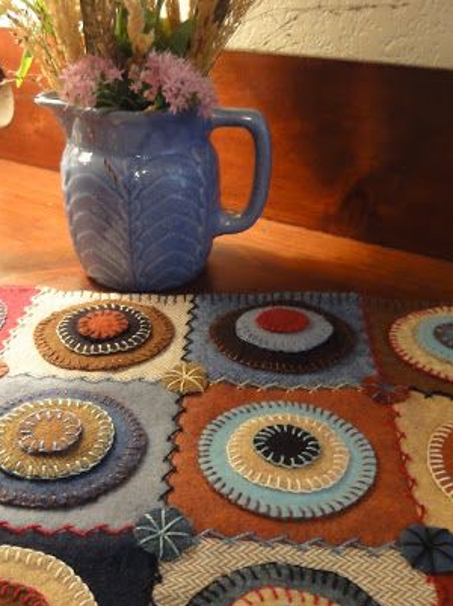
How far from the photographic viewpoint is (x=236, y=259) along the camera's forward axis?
2.61 ft

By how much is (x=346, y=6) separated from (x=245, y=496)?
1.84 ft

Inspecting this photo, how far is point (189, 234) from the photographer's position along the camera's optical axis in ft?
2.28

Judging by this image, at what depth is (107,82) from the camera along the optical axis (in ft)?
2.04

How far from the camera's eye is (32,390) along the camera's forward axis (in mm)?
554

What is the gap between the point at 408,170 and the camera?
0.80 metres

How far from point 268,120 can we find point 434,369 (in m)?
0.39

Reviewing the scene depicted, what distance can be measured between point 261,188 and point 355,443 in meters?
0.31

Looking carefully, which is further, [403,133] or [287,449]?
[403,133]

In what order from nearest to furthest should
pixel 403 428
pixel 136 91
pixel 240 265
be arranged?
1. pixel 403 428
2. pixel 136 91
3. pixel 240 265

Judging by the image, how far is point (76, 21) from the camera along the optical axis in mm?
631

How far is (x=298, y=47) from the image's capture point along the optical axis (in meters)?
0.85

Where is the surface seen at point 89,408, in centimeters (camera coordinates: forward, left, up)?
(52, 10, -7)

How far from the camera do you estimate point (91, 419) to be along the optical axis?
0.51 m

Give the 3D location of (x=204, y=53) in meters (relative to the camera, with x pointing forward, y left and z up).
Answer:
(0.65, 0.02, 0.21)

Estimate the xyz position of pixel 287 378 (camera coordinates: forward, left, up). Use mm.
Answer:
(574, -47, -58)

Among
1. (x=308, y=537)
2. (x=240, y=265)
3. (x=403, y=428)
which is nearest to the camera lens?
(x=308, y=537)

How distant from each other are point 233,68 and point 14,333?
406 mm

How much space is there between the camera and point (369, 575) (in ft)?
1.33

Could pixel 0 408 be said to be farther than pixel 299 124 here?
No

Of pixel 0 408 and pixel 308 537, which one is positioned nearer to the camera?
pixel 308 537

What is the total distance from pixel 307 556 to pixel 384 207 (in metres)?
0.49

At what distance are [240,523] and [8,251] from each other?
479 mm
